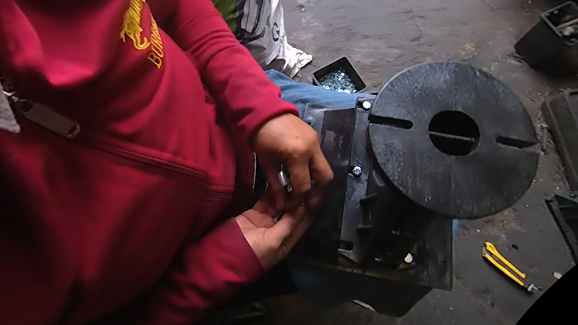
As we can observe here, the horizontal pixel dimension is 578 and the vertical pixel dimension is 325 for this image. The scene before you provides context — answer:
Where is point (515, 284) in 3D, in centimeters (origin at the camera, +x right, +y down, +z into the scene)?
(63.5, 34.4, 77.2)

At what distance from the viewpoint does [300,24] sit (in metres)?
1.028

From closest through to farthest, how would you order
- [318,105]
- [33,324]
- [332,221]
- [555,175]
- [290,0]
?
[33,324] < [332,221] < [318,105] < [555,175] < [290,0]

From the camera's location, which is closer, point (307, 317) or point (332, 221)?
point (332, 221)

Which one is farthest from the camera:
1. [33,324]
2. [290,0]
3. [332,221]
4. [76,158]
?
[290,0]

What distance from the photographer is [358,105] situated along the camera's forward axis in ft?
1.194

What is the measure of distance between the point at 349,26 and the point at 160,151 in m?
1.007

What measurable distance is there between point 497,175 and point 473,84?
70mm

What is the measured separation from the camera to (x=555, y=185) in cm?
86.7

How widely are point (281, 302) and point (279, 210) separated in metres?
0.463

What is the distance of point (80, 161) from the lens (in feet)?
0.607

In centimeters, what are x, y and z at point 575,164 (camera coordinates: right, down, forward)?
(88.1, 0.7, 84.7)

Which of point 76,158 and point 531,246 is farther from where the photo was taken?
point 531,246

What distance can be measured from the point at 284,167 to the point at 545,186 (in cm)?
96.9

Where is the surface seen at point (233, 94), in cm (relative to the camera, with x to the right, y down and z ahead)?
(-6.2, -7.5, 30.5)

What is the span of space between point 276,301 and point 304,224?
0.445 m

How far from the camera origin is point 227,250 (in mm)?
295

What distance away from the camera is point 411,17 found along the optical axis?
40.26 inches

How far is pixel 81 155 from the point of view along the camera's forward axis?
0.186 meters

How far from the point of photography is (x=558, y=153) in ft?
2.888

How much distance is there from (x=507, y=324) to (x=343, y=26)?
1059mm

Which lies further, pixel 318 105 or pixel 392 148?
pixel 318 105

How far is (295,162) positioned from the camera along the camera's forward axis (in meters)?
0.288
